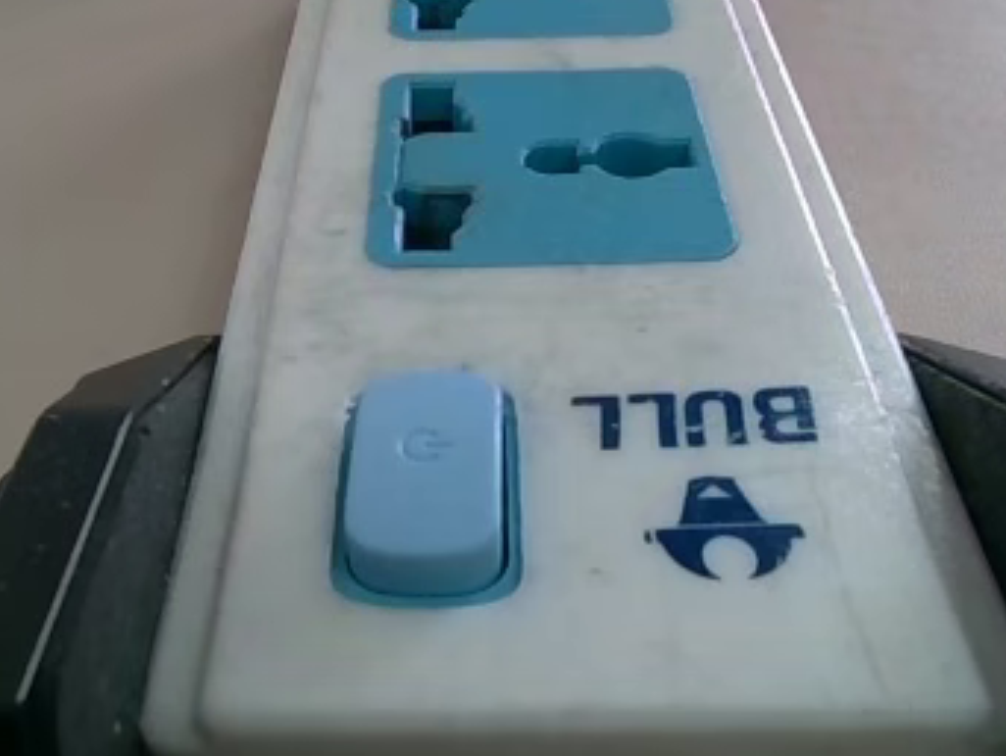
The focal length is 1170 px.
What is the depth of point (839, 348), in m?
0.09
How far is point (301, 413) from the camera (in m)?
0.09
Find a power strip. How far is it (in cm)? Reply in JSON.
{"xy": [586, 622], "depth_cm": 7.2}
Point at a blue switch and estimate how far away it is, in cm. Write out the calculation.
Location: (427, 469)
Edge pixels: (342, 488), (513, 488)
Apparent size = 513 - 342 = 171 px
Actual size ~ 1.1 cm
Depth = focal length * actual size / apparent size = 1170 * 1.1 / 171 = 7.5 cm
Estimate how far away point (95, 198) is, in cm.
15.8
